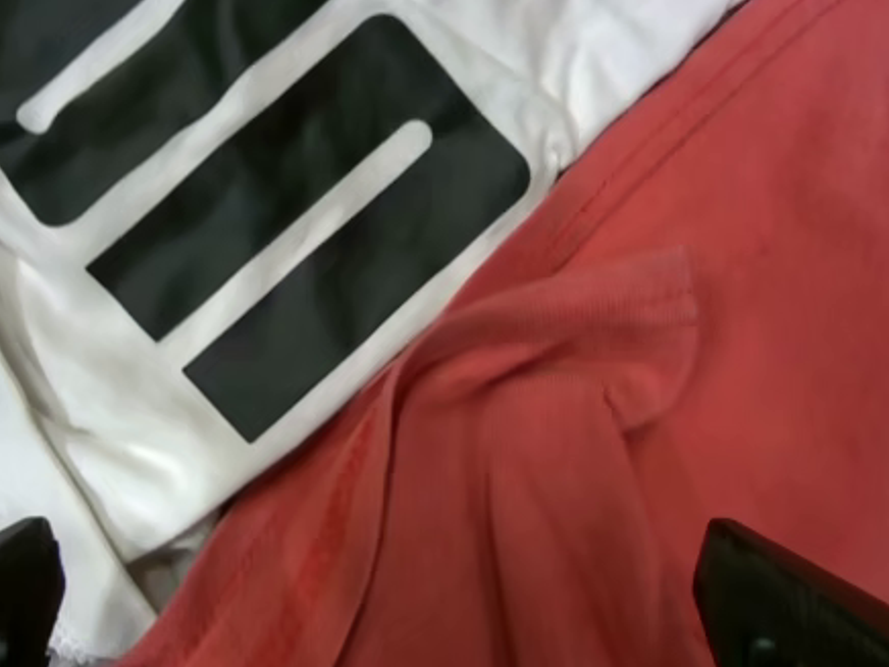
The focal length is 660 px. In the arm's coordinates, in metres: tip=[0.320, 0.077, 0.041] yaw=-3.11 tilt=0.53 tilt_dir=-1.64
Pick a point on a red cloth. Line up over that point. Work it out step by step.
Red cloth: pixel (461, 545)
Spot straight below the gripper: (366, 499)
Error right in the picture ≈ 0.021 m
Error up in the picture ≈ -0.010 m
Picture right, in the arm's axes = (cos(yaw), sin(yaw)) = (cos(-3.11), sin(-3.11)) = (-1.000, -0.032)
Picture up, in the arm's axes = (-sin(yaw), cos(yaw)) = (0.032, -1.000)
Move = error right × picture right + error up × picture up = 0.021 × (-1.000, -0.032) + (-0.010) × (0.032, -1.000) = (-0.021, 0.009) m
Goal = tip + move = (0.320, 0.077) + (-0.021, 0.009) = (0.299, 0.086) m
Length of the move = √((-0.021)² + 0.009²) = 0.023 m
Already lined up (within 0.02 m)? 0.023 ≥ 0.02, so no
